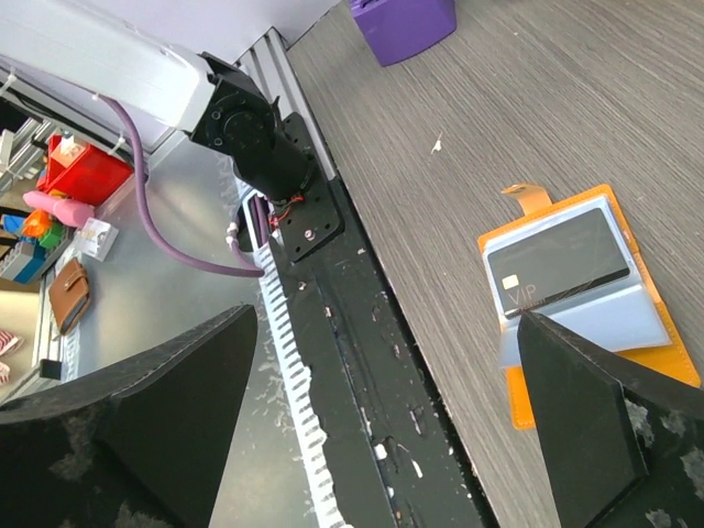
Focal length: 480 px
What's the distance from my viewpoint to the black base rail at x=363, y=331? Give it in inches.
16.3 in
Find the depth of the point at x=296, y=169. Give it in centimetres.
49.6 cm
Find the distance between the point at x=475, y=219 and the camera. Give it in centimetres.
38.5 cm
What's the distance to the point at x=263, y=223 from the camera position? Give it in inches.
21.8 in
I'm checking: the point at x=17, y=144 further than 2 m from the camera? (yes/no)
no
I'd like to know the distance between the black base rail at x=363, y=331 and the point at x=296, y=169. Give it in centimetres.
18.8 cm
